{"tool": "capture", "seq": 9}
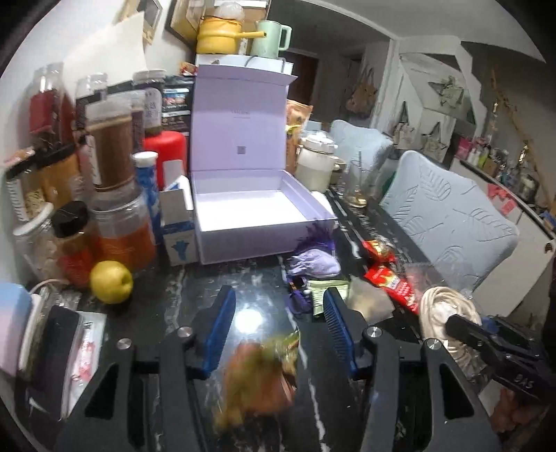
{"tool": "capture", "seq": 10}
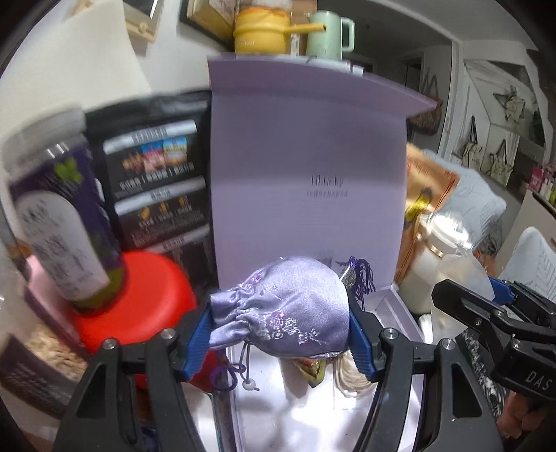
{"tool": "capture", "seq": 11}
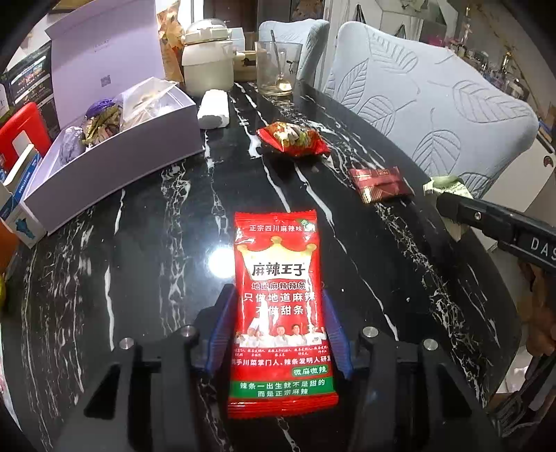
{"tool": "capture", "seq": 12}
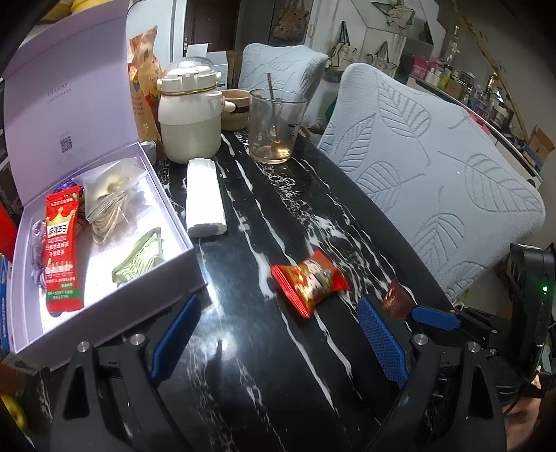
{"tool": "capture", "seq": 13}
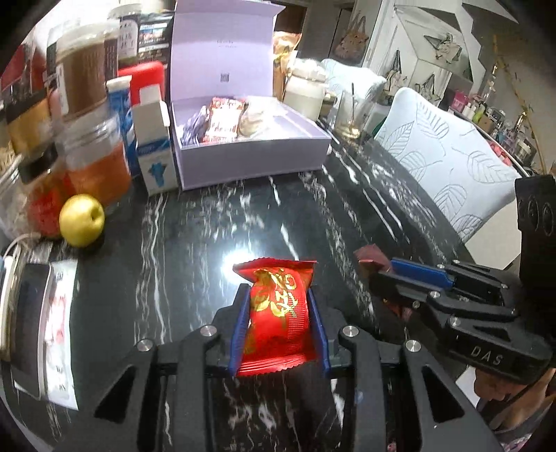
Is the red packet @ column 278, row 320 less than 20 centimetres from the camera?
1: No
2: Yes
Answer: 2: Yes
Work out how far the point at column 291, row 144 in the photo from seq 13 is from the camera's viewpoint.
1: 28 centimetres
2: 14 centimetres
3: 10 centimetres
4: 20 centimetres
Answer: 1: 28 centimetres
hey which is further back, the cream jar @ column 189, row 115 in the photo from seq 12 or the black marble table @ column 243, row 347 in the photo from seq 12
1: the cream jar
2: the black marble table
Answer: 1: the cream jar
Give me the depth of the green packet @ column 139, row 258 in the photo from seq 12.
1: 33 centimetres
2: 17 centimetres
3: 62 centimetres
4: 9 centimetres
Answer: 2: 17 centimetres
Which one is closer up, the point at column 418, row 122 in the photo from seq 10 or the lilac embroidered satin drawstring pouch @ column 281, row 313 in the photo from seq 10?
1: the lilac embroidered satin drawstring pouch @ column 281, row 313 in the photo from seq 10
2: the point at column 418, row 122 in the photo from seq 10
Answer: 1: the lilac embroidered satin drawstring pouch @ column 281, row 313 in the photo from seq 10
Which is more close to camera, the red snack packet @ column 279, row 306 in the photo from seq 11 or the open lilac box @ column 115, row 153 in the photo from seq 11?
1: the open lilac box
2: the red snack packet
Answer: 2: the red snack packet
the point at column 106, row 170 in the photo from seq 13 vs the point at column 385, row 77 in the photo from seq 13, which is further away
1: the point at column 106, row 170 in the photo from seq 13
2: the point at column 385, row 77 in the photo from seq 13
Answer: 2: the point at column 385, row 77 in the photo from seq 13
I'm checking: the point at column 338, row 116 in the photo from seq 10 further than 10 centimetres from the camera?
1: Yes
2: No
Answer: 1: Yes
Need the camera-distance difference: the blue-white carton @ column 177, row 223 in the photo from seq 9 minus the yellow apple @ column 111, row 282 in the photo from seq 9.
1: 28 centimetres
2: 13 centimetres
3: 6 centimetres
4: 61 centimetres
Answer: 3: 6 centimetres
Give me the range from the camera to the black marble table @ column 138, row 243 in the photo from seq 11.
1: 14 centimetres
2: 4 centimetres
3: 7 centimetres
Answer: 1: 14 centimetres
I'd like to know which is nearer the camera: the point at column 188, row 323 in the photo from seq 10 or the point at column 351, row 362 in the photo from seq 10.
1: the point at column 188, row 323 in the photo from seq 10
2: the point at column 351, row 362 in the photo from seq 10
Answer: 1: the point at column 188, row 323 in the photo from seq 10
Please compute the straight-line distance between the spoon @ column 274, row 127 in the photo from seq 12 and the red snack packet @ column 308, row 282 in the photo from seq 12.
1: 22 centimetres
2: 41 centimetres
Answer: 1: 22 centimetres
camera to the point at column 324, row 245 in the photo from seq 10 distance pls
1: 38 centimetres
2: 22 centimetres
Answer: 2: 22 centimetres
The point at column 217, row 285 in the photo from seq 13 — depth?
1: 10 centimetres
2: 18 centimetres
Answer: 2: 18 centimetres
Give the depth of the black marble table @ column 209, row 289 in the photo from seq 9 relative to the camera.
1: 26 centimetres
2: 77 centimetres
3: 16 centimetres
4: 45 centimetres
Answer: 1: 26 centimetres
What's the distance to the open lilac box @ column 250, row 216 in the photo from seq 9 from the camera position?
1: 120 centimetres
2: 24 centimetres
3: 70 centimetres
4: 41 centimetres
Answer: 4: 41 centimetres
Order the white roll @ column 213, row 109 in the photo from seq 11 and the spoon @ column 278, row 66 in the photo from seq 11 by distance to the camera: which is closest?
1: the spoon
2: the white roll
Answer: 2: the white roll
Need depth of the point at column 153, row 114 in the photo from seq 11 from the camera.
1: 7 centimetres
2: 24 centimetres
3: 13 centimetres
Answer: 2: 24 centimetres
